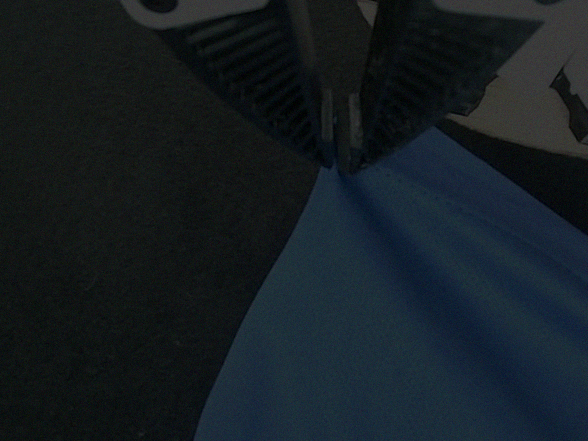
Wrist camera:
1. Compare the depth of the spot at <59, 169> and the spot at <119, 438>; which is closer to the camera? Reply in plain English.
Comparing the spot at <59, 169> with the spot at <119, 438>, the nearer to the camera is the spot at <119, 438>.
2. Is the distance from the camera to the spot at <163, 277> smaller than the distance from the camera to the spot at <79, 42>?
yep
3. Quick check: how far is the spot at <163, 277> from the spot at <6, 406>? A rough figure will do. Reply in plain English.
From the spot at <163, 277> to the spot at <6, 406> it is 0.05m.
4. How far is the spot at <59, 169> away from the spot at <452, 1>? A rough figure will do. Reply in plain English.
The distance of the spot at <59, 169> from the spot at <452, 1> is about 0.14m.
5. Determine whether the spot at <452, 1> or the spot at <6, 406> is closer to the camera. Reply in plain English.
Checking the spot at <452, 1> against the spot at <6, 406>, the one with less depth is the spot at <452, 1>.
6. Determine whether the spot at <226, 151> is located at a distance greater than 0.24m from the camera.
nope
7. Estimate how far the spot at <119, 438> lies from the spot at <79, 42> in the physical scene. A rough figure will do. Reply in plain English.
The straight-line distance between the spot at <79, 42> and the spot at <119, 438> is 0.15m.
